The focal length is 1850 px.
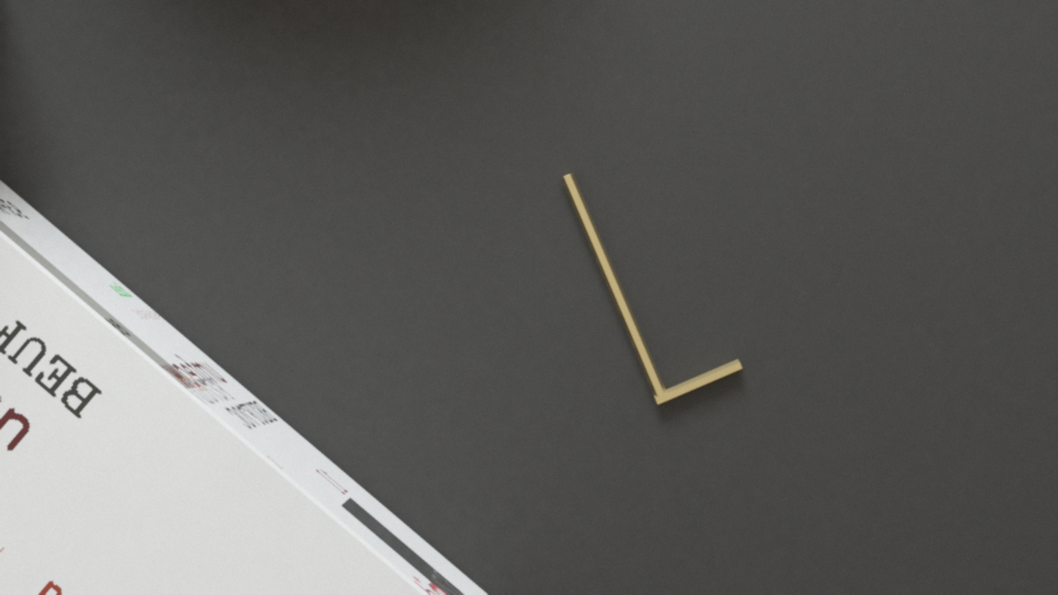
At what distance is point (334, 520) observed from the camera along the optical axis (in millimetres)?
426

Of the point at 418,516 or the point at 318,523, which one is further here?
the point at 418,516

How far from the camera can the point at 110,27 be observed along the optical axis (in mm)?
504

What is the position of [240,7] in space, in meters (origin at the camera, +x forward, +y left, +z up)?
(0.504, 0.079, 0.079)

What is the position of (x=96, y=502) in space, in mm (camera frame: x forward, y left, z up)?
(426, 99, -47)

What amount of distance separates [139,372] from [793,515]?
0.183 m

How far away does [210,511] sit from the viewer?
1.397ft

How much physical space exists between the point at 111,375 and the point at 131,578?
47 millimetres

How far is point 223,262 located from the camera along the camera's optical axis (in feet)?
1.650

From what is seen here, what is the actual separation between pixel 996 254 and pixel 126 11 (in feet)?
0.805

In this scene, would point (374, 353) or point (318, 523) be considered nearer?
point (318, 523)

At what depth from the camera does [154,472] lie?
16.77 inches

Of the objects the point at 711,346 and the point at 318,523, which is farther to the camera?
the point at 711,346

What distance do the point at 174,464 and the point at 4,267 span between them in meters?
0.060

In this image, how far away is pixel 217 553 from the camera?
42.6 cm

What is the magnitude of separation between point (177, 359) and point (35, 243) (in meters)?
0.044

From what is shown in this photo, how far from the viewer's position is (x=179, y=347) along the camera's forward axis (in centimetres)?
47.8

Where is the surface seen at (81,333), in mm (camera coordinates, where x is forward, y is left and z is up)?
(427, 103, -8)

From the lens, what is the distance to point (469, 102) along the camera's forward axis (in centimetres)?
50.4

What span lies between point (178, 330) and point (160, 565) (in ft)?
0.308

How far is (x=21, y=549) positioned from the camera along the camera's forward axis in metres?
0.426
